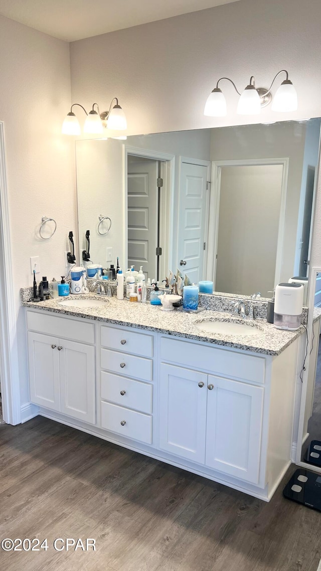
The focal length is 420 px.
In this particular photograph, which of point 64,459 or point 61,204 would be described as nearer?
point 64,459

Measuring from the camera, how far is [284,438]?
2.32 meters

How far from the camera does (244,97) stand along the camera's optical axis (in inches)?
87.7

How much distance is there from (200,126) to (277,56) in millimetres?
551

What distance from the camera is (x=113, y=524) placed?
6.63 ft

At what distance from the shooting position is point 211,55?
2434mm

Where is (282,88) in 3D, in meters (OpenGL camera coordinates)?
(0.62, 1.01, -2.13)

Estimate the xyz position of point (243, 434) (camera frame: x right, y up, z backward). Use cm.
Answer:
(41, -74, -209)

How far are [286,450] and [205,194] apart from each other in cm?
159

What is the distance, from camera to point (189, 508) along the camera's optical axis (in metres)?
2.12

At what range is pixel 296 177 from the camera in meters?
2.28

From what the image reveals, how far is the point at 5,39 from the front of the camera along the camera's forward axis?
8.34 ft

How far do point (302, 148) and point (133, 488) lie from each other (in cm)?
205

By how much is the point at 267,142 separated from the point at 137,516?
209 centimetres

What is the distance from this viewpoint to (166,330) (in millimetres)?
2229

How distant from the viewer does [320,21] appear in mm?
2076

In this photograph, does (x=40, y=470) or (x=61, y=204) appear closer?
(x=40, y=470)

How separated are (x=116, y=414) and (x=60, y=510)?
609mm

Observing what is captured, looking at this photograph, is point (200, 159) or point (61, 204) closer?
point (200, 159)

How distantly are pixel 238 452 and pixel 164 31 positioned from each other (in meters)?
2.49

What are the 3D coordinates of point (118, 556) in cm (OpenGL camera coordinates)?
(-19, -119, -184)
